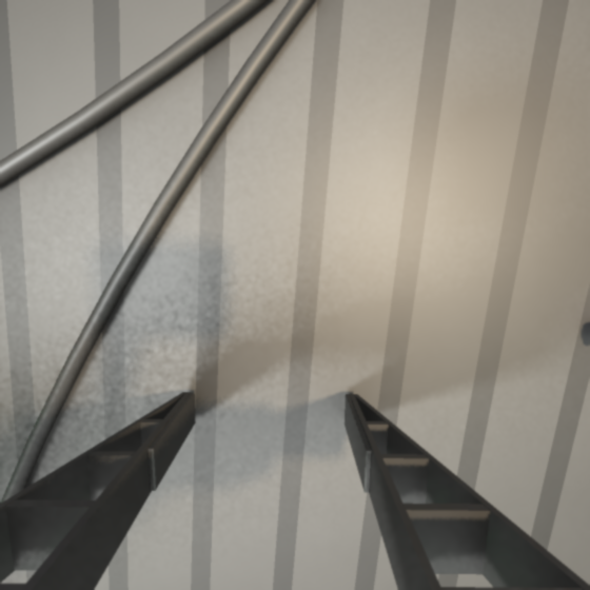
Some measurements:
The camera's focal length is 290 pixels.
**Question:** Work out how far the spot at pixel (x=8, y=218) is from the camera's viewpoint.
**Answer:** Around 11.8 cm.

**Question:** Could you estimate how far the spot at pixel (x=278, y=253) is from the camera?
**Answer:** Somewhere near 12.0 cm.

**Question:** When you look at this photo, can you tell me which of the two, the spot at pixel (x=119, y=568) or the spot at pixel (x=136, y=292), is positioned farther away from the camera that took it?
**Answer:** The spot at pixel (x=119, y=568) is deeper.

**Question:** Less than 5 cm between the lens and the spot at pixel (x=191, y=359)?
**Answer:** no

